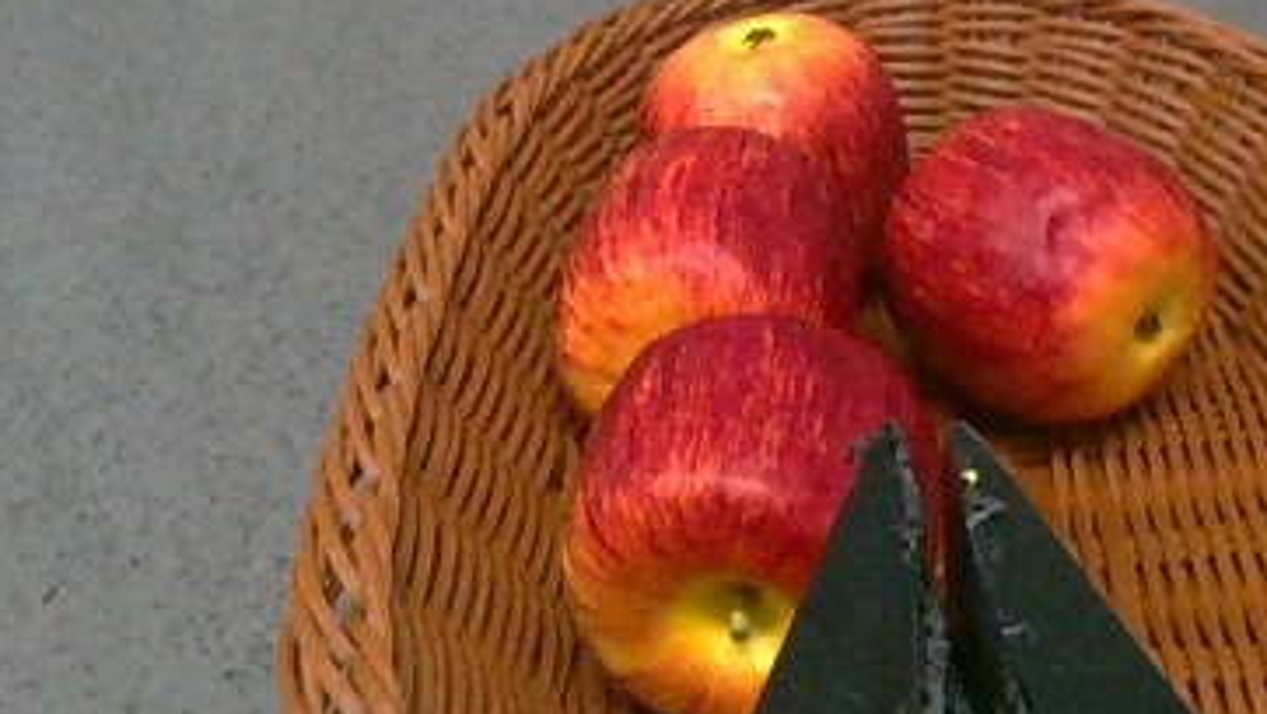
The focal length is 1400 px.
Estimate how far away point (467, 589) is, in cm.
24.3
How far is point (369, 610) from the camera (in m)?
0.21
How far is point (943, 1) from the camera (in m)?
0.42
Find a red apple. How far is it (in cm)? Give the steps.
Position in the image: (712, 222)
Endpoints: (558, 298), (845, 197)
Span in pixels = sqrt((845 - 558)^2 + (298 - 197)^2) = 304 px
Actual span ≈ 6.6 cm
Distance = focal length * actual span / span in pixels = 1400 * 6.6 / 304 = 30.4 cm
